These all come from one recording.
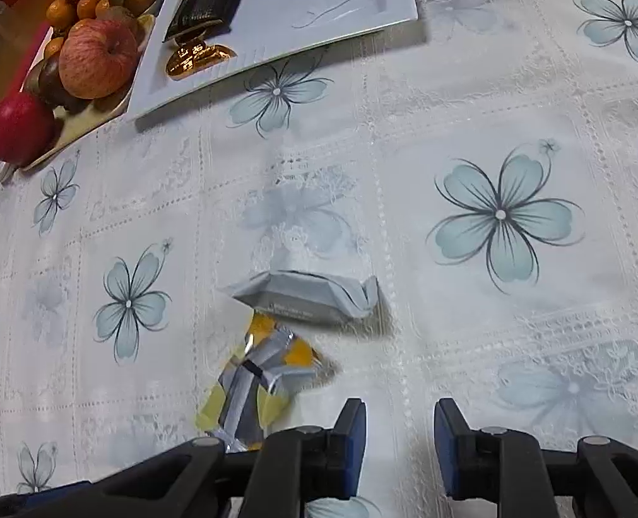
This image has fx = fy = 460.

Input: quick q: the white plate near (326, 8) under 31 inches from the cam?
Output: Yes
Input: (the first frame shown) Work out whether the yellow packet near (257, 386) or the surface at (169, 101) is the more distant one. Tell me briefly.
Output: The surface at (169, 101) is the more distant one.
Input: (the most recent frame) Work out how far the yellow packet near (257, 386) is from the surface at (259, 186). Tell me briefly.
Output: Around 5.2 inches, point to point.
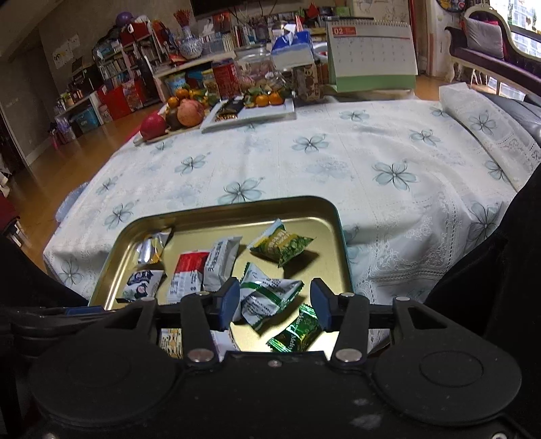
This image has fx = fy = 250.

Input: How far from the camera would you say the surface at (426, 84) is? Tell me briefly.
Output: It's about 66.5 inches away.
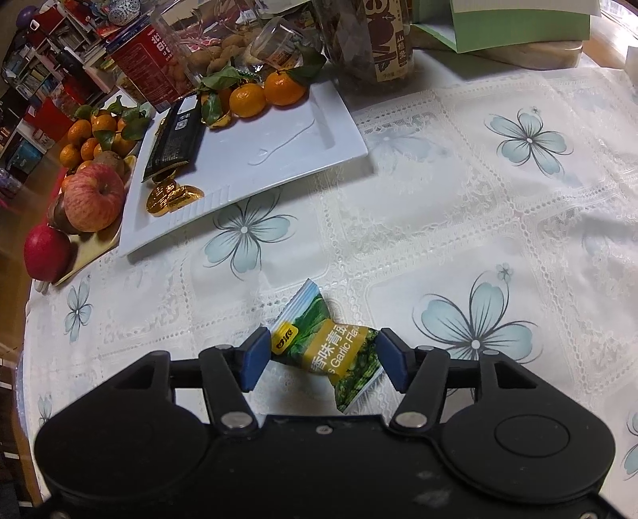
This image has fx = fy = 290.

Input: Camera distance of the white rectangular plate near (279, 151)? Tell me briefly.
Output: Roughly 9.9 inches from the viewpoint.
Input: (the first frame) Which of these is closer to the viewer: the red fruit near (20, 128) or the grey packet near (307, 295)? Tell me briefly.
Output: The nearer one is the grey packet.
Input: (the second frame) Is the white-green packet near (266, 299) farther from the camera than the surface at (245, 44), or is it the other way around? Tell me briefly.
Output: It's the surface at (245, 44).
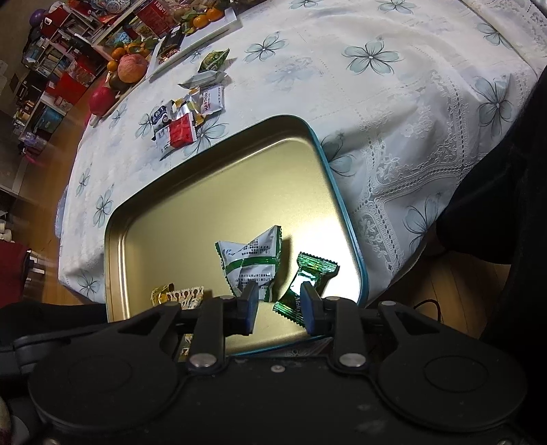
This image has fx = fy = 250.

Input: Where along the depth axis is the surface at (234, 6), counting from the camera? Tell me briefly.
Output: 18.4 inches, roughly.
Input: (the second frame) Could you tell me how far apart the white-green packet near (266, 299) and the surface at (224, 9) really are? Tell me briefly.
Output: Close to 125.6 inches.
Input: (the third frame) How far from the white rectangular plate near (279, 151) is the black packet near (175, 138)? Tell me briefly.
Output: They're about 5.2 inches apart.
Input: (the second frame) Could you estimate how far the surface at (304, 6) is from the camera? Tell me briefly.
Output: The depth is 82.5 inches.
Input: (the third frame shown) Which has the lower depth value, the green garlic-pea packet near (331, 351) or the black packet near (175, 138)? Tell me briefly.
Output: I'd say the green garlic-pea packet.
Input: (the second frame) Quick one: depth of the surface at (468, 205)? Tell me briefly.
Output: Close to 11.2 inches.
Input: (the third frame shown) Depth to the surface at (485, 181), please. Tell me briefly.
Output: Depth: 7.7 inches.
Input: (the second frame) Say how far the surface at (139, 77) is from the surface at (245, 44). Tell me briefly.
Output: roughly 52.3 inches
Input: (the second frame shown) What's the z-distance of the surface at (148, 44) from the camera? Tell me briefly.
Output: It's about 85.9 inches away.
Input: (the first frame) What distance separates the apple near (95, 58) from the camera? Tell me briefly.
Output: About 14.6 inches.
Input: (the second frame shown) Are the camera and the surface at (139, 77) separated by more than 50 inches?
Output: Yes
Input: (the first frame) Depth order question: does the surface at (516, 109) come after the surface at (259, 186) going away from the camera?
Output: No
